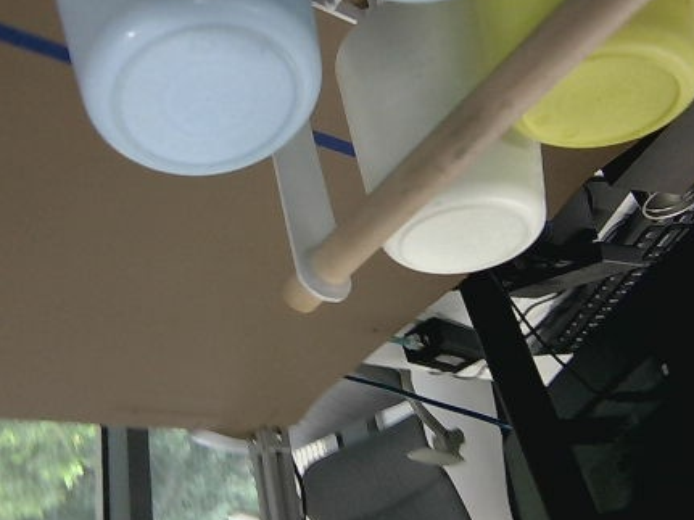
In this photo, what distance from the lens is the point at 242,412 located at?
0.728 metres

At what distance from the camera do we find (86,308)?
0.529 metres

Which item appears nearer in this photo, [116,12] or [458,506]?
[116,12]

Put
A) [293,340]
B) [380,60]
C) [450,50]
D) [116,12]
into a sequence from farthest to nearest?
1. [293,340]
2. [380,60]
3. [450,50]
4. [116,12]

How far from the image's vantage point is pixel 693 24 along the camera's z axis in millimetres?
192

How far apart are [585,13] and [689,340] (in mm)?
459

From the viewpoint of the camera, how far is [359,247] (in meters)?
0.218

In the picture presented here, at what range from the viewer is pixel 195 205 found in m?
0.460

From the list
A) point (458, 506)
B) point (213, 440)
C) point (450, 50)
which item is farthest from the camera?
point (458, 506)

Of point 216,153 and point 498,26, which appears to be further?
point 498,26

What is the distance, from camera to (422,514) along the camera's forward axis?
1866 mm

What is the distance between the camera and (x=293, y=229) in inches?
9.43

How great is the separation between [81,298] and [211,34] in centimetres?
39.6

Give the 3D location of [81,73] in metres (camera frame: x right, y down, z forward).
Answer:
(-0.060, -0.042, 0.167)

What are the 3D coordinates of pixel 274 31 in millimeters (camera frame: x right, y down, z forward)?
(-16, -52, 165)

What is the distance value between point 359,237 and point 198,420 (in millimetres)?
549

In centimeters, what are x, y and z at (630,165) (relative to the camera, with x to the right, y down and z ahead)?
(22.3, -7.5, 58.2)

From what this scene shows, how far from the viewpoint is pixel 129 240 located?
475mm

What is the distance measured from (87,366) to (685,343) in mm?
459

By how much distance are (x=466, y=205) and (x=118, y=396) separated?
496 millimetres

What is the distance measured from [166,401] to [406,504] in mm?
1351

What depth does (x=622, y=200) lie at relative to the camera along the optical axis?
73.6 centimetres

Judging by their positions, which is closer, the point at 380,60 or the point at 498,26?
the point at 498,26
